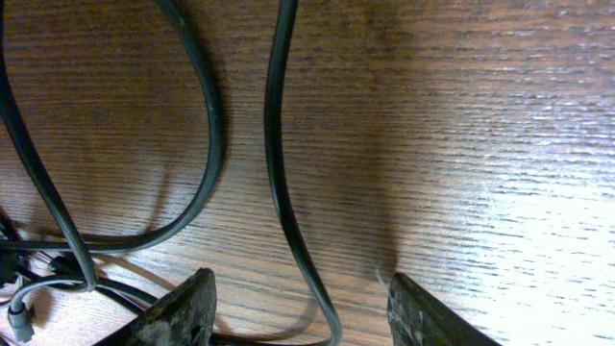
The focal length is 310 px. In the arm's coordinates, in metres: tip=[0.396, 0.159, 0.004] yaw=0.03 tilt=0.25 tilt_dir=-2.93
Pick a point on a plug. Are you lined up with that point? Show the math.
Plug: at (20, 320)
Where the gripper would land: (313, 258)
Error right in the image ≈ -0.168 m
Error up in the image ≈ -0.081 m
Image right, in the arm's axes = (cos(yaw), sin(yaw)) = (cos(0.03), sin(0.03)) = (1.000, 0.030)
Image up, in the arm's axes = (-sin(yaw), cos(yaw)) = (-0.030, 1.000)
Move = error right · image right + error up · image up = -0.168 · (1.000, 0.030) + (-0.081) · (-0.030, 1.000) = (-0.166, -0.086) m
Goal = tip + move = (0.396, 0.159) + (-0.166, -0.086) = (0.230, 0.073) m
Distance to move = √((-0.166)² + (-0.086)²) = 0.187 m
Lined up (within 0.02 m)? 0.187 ≥ 0.02, so no
